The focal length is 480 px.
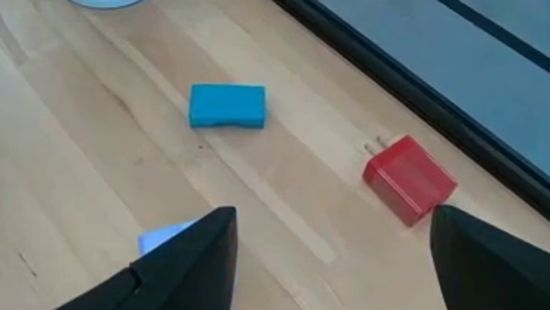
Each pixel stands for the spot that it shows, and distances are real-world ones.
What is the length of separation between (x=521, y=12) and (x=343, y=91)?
174.1 cm

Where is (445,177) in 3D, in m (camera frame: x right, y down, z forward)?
(0.130, 0.017, 0.357)

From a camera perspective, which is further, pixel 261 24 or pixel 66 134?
pixel 261 24

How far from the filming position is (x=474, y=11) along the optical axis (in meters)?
1.816

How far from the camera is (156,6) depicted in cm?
48.3

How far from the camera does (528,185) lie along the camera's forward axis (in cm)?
37.1

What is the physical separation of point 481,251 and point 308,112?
34.1 cm

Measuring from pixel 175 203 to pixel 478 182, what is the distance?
244 millimetres

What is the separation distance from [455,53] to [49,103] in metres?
1.553

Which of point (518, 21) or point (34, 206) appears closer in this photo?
point (34, 206)

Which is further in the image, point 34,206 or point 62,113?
point 62,113

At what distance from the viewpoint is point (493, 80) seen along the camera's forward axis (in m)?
1.615

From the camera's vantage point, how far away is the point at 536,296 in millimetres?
66

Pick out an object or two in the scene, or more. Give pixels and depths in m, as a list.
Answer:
- teal block [226, 105]: 0.399 m
- red block [409, 178]: 0.355 m

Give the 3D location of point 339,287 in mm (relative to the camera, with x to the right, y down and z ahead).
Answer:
(46, 92, 334)

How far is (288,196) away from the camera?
1.218 feet

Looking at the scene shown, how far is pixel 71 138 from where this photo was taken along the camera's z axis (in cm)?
39.2

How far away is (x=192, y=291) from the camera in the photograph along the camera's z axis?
0.247 ft
